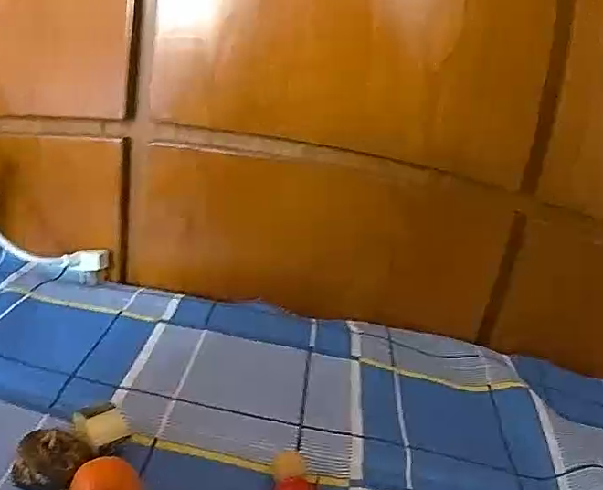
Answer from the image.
[request] I'd like to know how much farther the point at (597,261) is than the point at (141,399) from where the camera is. In centimetres, please. Leave out the unit.
[reply] 17.2
[request] What's the camera depth reading for the point at (481,97), in centimetres? Leave out the unit.
[reply] 50.6
[request] Which of the point at (277,475) or the point at (328,414) is the shorter distance from the camera?
[reply] point at (277,475)
[request] Give me the depth of the point at (331,428). In centimetres, please. Leave out the unit.
[reply] 39.1
[request] Give me the range from the camera to the point at (61,323). In centimetres, please. Leave out the unit.
[reply] 45.2
